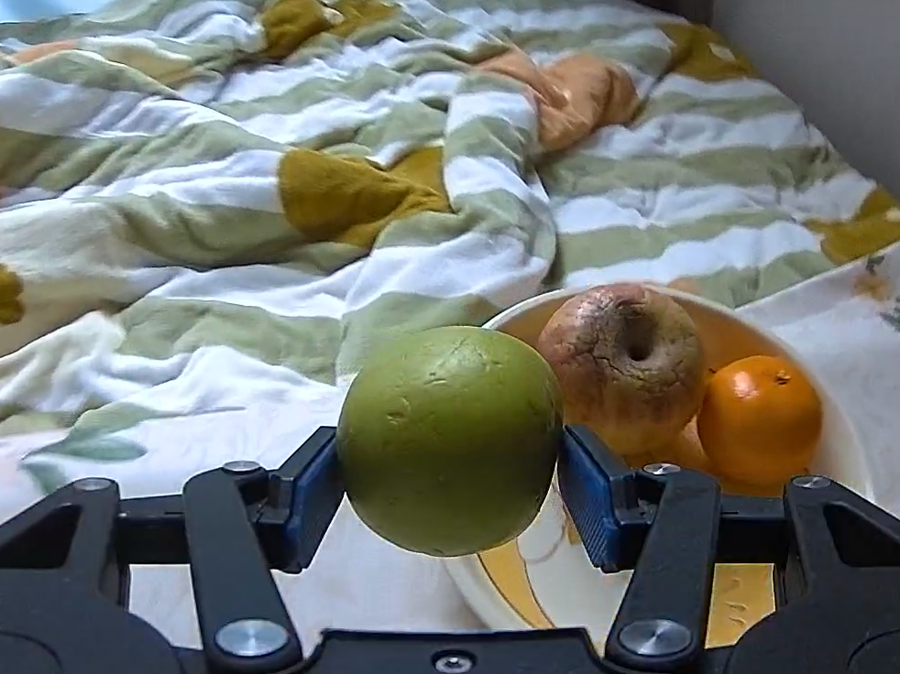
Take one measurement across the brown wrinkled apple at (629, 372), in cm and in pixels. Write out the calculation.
Real span ≈ 6.7 cm
Edge pixels: (596, 288), (659, 446)
Span in the image = √((659 - 596)² + (446 - 288)²) = 170 px
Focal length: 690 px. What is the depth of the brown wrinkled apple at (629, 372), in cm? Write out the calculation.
Depth = focal length · real span / span in the image = 690 · 6.7 / 170 = 27.2 cm
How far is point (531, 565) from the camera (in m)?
0.247
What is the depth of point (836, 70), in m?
0.992
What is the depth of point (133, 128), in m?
0.709
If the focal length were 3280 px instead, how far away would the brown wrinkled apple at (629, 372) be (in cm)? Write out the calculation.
Depth = focal length · real span / span in the image = 3280 · 6.7 / 170 = 129.3 cm
